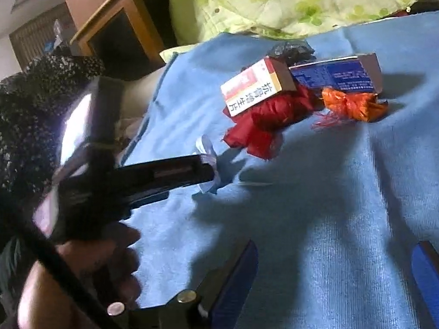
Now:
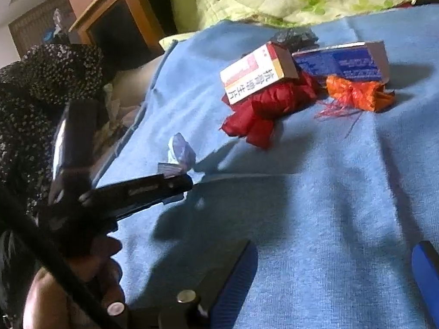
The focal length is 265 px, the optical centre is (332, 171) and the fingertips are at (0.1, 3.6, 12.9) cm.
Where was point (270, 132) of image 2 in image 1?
[270, 143]
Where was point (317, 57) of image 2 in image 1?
[312, 70]
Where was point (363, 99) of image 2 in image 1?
[357, 110]
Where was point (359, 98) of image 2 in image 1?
[353, 109]
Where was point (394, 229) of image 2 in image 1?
[386, 231]
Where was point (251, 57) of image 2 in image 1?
[250, 71]
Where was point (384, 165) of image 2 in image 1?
[377, 172]
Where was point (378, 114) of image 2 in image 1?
[371, 123]
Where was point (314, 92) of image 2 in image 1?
[310, 103]
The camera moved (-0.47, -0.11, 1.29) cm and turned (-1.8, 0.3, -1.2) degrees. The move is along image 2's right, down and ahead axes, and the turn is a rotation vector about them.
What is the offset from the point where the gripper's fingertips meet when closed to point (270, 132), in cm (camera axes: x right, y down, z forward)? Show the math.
Match in image 1: (270, 143)
Lens distortion: small
Corrected for the turn = (270, 143) rotated by (1.8, -0.3, 1.2) degrees = (269, 133)
Shift in x = 269 - 270 = -1 px, too small to triangulate
Estimated depth ~ 27.6 cm
Right of the camera ~ -6.6 cm
Down from the camera ~ -4.2 cm
From the fingertips = (right, down, depth) - fingertips = (-6.6, -4.2, 27.6) - (0.1, 3.6, 12.9) = (-6.7, -7.8, 14.7) cm
Would closing now pinch that exact spot? no
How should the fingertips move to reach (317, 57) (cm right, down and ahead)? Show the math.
Match in image 1: (312, 70)
Lens distortion: small
Corrected for the turn = (312, 70) rotated by (1.8, -0.3, 1.2) degrees = (313, 60)
Shift in x = 313 - 317 = -4 px, too small to triangulate
Estimated depth ~ 26.0 cm
Right of the camera ~ -1.6 cm
Down from the camera ~ -12.0 cm
From the fingertips = (right, down, depth) - fingertips = (-1.6, -12.0, 26.0) - (0.1, 3.6, 12.9) = (-1.7, -15.6, 13.1) cm
Would closing now pinch that exact spot? no
